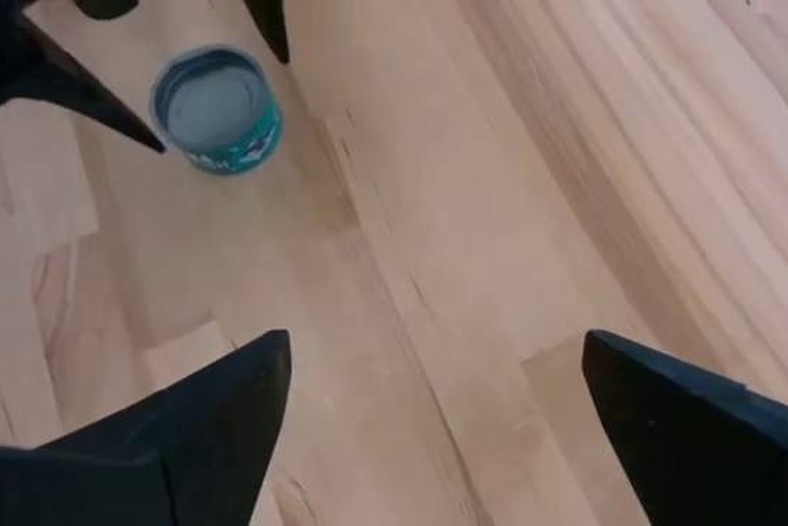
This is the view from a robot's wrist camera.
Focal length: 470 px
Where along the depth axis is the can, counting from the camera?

Around 26 centimetres.

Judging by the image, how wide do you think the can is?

Best guess: 6 centimetres.

